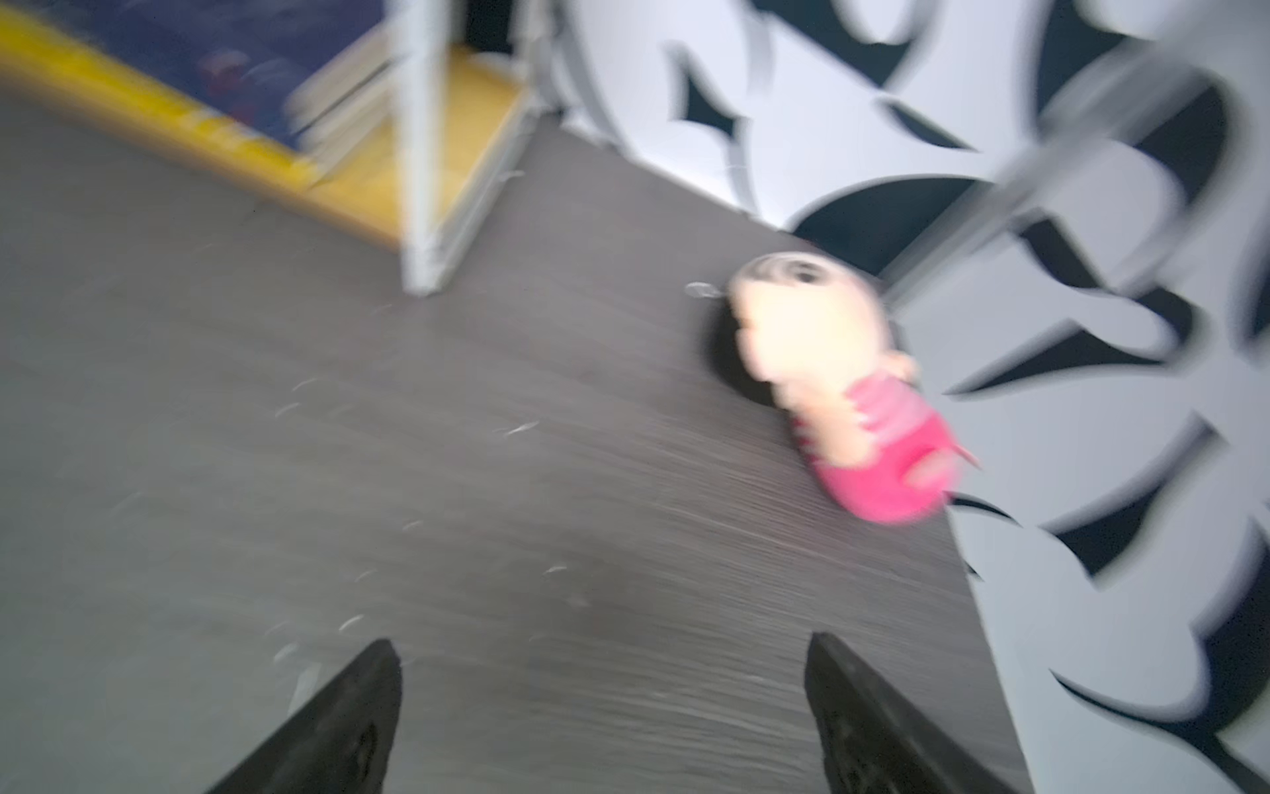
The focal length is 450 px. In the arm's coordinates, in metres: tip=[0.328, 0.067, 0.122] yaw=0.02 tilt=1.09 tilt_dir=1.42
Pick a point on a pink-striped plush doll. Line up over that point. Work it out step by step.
Pink-striped plush doll: pixel (884, 453)
Going straight down, the gripper lands at: (514, 690)
Gap right in the image ≈ 0.192 m
Gap up in the image ≈ 0.108 m
Image right, in the arm's axes = (cos(yaw), sin(yaw)) = (cos(0.02), sin(0.02)) = (1.000, 0.020)
Image up, in the arm's axes = (-sin(yaw), cos(yaw)) = (-0.020, 1.000)
Move = gap right * image right + gap up * image up = 0.192 * (1.000, 0.020) + 0.108 * (-0.020, 1.000) = (0.190, 0.112) m
Target = tip + move = (0.328, 0.067) + (0.190, 0.112) = (0.518, 0.179) m
Distance to move = sqrt(0.190^2 + 0.112^2) = 0.221 m
Lined up before moving (within 0.02 m)? 0.221 >= 0.02, so no
